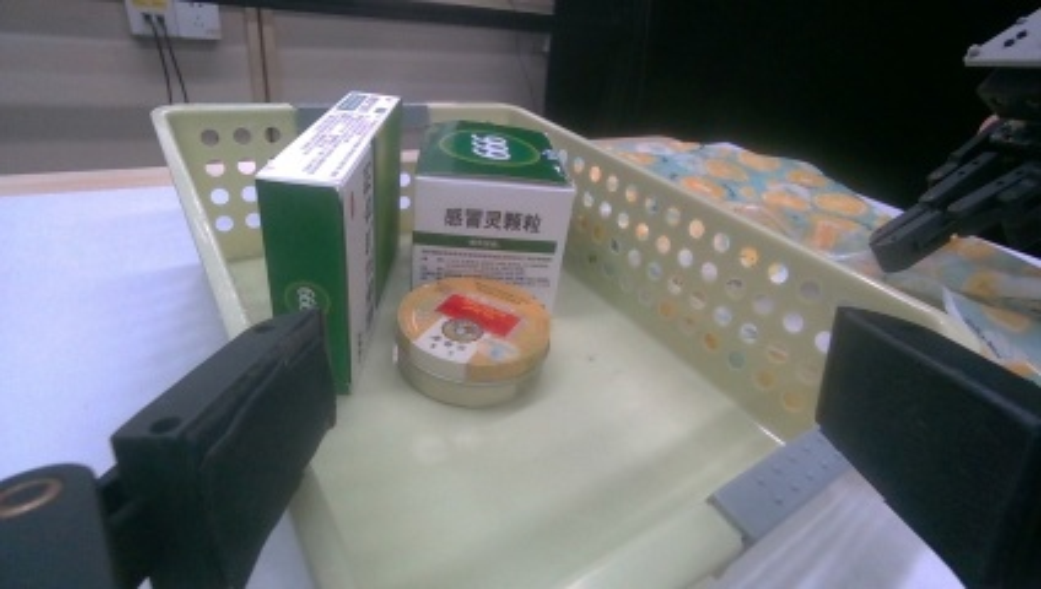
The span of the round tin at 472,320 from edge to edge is 6.5 cm.
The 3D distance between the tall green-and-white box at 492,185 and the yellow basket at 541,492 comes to 13.6 cm.
